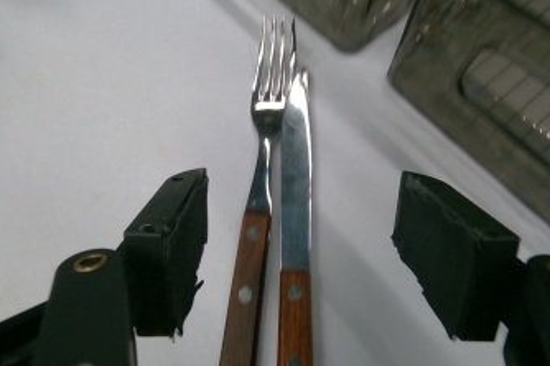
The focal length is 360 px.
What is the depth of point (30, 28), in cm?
23.6
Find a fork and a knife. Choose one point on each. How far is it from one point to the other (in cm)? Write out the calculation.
Fork: at (261, 175), depth ≈ 17.7 cm
Knife: at (295, 185), depth ≈ 17.3 cm
Offset in the image plane ≈ 1.7 cm
Depth offset = 17.7 - 17.3 = 0.4 cm
Straight-line distance = √(offset in the image plane² + depth offset²) = √(1.7² + 0.4²) = 1.7 cm
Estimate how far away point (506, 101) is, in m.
0.14
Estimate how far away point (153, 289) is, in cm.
6.9
